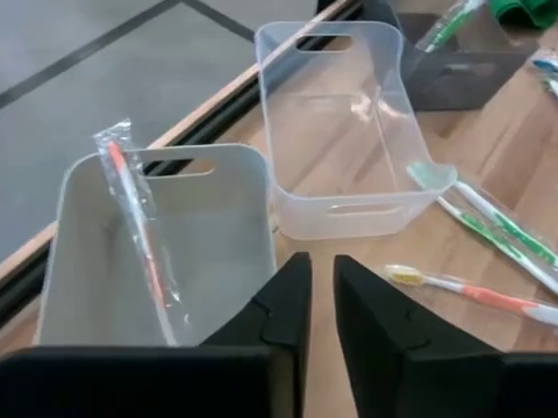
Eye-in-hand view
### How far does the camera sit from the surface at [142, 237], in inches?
10.2 inches

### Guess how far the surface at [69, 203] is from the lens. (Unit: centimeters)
25.1 centimeters

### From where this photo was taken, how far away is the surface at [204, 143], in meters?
0.370 meters

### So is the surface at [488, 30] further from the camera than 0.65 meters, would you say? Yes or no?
no

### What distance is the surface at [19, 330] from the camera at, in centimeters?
28.3 centimeters

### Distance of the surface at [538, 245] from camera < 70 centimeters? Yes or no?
yes

